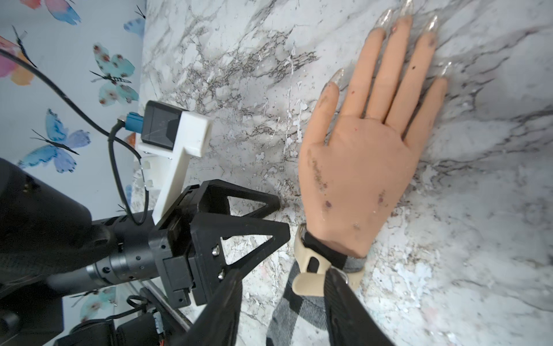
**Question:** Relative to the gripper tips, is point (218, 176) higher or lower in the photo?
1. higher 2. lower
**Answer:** 1

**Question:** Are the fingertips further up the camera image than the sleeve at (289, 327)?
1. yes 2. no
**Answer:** 1

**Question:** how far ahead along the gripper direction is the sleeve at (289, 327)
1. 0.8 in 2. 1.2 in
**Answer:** 1

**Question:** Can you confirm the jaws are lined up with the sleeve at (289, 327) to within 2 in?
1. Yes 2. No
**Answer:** 2

